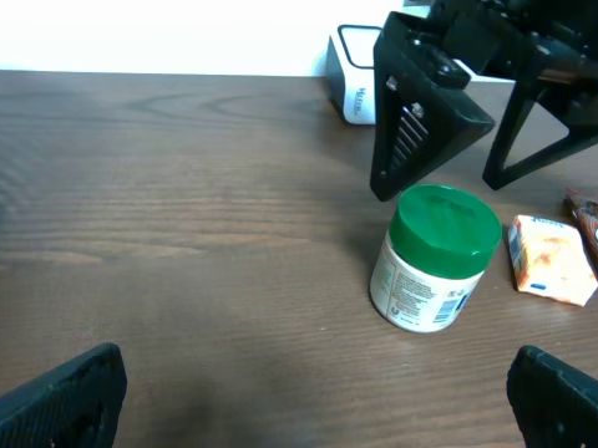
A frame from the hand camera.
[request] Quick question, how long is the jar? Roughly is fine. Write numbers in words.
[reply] Ten centimetres.
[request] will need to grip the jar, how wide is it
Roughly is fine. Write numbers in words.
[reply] Six centimetres.
